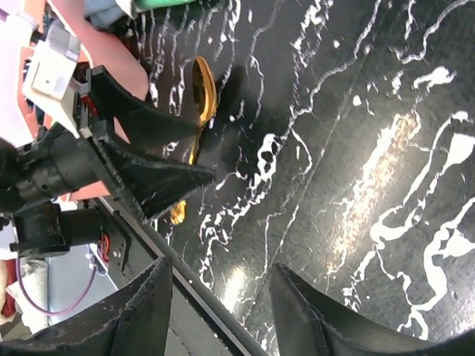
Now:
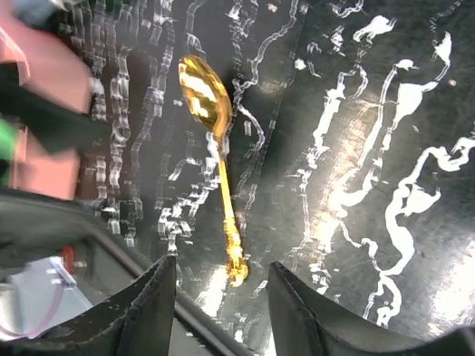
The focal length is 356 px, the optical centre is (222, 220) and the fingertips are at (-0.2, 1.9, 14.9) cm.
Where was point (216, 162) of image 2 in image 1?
[261, 179]
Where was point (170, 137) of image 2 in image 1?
[220, 149]
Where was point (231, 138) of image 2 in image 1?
[279, 159]
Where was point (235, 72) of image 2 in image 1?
[292, 98]
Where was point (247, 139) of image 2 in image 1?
[295, 162]
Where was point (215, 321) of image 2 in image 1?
[241, 326]
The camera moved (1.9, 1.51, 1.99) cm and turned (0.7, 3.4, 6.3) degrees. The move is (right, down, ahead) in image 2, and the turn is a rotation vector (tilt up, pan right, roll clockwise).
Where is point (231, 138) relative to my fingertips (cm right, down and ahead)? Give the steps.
Same point in image 1: (279, 159)
Lens distortion: small
Without the rotation = (279, 159) rotated by (-0.7, -3.4, -6.3) degrees = (251, 159)
Shift in y = 159 − 138 = 21 px
Pixels from centre = 159 − 220 = -61 px
Depth = (focal length × move down − pixels from centre × move ahead) ÷ shift = (356 × 1.51 − (-61) × 1.99) ÷ 21 = (537.56 − (-121.39)) ÷ 21 = 658.95 ÷ 21 = 31.4 cm
Right of the camera = (x − centre x) × depth ÷ focal length = (231 − 222) × 31.4 ÷ 356 = 0.8 cm
Down from the camera = (y − centre y) × depth ÷ focal length = (138 − 220) × 31.4 ÷ 356 = -7.2 cm
From the fingertips = (right, down, depth) − fingertips = (0.8, -7.2, 31.4) − (-0.2, 1.9, 14.9) = (1.0, -9.1, 16.5) cm
If I closed now, would that point be between the fingertips? no
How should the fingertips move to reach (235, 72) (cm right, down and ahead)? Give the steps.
Same point in image 1: (292, 98)
Lens distortion: small
Without the rotation = (292, 98) rotated by (-0.7, -3.4, -6.3) degrees = (257, 98)
Shift in y = 98 − 72 = 26 px
Pixels from centre = 98 − 220 = -122 px
Depth = (focal length × move down − pixels from centre × move ahead) ÷ shift = (356 × 1.51 − (-122) × 1.99) ÷ 26 = (537.56 − (-242.78)) ÷ 26 = 780.34 ÷ 26 = 30.0 cm
Right of the camera = (x − centre x) × depth ÷ focal length = (235 − 222) × 30.0 ÷ 356 = 1.1 cm
Down from the camera = (y − centre y) × depth ÷ focal length = (72 − 220) × 30.0 ÷ 356 = -12.5 cm
From the fingertips = (right, down, depth) − fingertips = (1.1, -12.5, 30.0) − (-0.2, 1.9, 14.9) = (1.3, -14.4, 15.1) cm
If I closed now, would that point be between the fingertips? no
